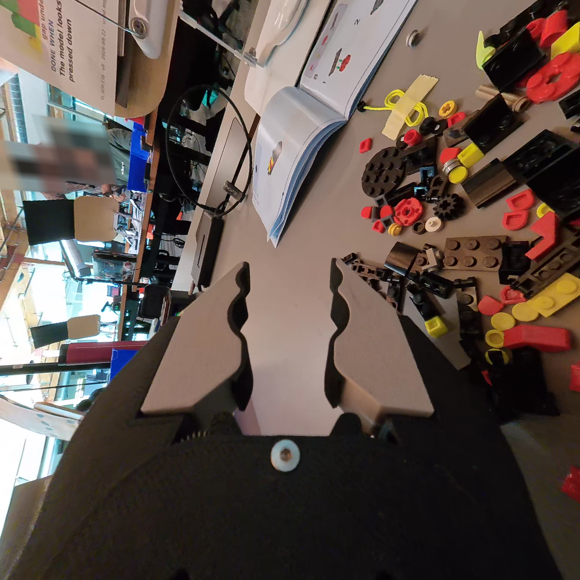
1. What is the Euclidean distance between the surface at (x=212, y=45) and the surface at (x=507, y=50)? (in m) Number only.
2.229
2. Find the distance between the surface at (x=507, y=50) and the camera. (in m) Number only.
0.106
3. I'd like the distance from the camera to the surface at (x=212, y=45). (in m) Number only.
1.616
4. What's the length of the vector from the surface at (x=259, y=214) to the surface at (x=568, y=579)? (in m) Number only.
0.324
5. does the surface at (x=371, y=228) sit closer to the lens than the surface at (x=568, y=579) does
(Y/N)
N
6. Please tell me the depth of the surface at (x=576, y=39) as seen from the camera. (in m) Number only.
0.092
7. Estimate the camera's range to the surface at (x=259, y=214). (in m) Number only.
0.304
